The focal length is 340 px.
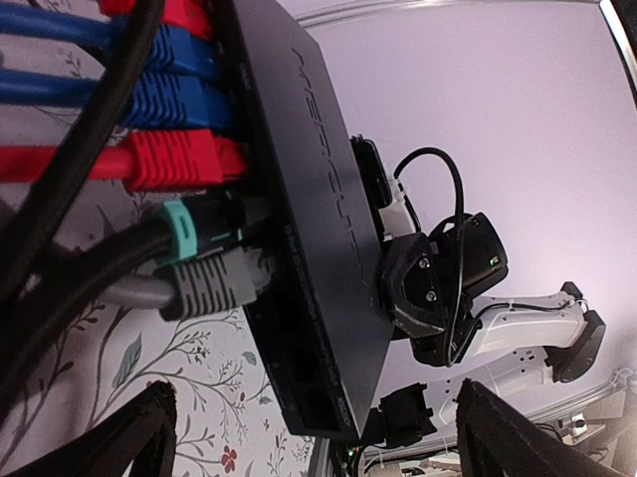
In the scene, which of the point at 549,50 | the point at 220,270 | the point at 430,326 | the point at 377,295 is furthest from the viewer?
the point at 549,50

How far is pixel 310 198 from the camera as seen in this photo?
0.099m

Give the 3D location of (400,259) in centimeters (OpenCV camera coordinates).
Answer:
(4.5, 1.4, 17.4)

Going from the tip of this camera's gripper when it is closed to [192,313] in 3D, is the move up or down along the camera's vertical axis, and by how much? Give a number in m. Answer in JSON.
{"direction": "up", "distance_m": 0.036}

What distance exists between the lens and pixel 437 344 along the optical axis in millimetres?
301

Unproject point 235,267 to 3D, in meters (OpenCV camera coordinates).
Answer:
(-0.018, 0.008, 0.073)

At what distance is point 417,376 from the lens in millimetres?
688

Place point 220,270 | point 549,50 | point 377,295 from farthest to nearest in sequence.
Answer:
point 549,50
point 377,295
point 220,270

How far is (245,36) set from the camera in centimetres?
8.3

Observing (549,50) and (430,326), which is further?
(549,50)

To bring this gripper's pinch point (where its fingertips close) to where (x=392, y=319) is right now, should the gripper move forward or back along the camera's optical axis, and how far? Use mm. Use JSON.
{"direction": "forward", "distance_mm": 65}

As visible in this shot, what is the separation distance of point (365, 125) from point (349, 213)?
0.578 m

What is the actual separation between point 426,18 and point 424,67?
133mm

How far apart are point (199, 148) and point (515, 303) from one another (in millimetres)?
388

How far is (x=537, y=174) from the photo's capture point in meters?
0.631

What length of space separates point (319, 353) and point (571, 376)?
489 mm

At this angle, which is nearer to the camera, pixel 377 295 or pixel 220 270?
pixel 220 270

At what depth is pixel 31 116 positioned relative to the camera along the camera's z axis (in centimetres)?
8.4

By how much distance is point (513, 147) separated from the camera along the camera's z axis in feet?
2.082

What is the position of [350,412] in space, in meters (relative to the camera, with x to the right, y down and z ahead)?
(0.010, 0.052, 0.089)

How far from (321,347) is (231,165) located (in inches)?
2.08

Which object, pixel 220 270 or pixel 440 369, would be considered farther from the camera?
pixel 440 369

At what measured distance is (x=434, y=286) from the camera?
199 millimetres

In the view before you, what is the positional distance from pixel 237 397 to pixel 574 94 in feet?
2.973

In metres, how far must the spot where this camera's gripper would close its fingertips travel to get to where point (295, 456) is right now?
0.231

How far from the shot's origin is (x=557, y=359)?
364 millimetres

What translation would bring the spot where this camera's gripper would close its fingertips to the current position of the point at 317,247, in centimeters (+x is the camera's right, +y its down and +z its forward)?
(0.0, -4.8, 0.2)
